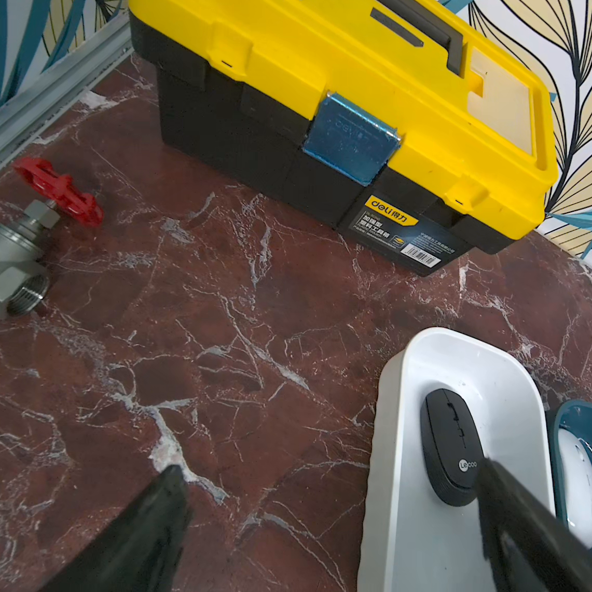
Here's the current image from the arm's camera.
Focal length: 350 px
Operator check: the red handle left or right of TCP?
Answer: left
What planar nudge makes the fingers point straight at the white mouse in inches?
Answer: 10.5 right; 10.7 down
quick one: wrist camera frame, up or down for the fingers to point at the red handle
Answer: up
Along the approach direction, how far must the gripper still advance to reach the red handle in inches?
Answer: 7.3
